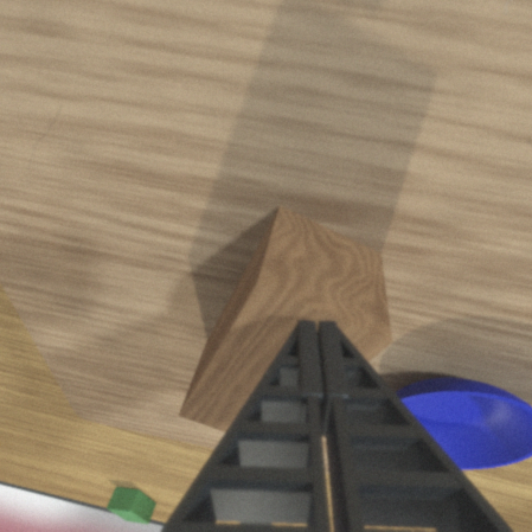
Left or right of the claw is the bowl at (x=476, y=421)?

right

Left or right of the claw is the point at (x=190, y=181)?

left

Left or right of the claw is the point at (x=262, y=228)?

left

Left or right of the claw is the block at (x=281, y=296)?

left

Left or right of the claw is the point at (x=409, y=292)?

right

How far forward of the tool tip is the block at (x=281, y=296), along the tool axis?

around 9 mm

